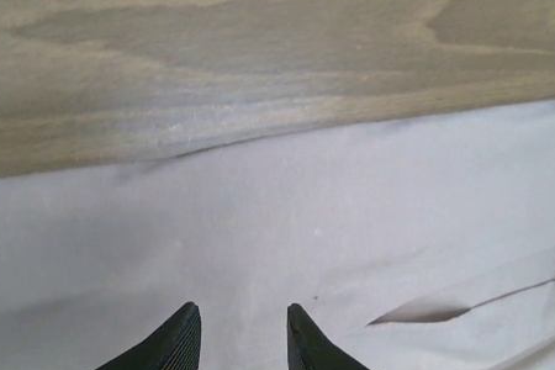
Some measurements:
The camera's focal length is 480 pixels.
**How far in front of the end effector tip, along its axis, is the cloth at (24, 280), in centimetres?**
2.1 centimetres

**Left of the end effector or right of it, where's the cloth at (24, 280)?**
left

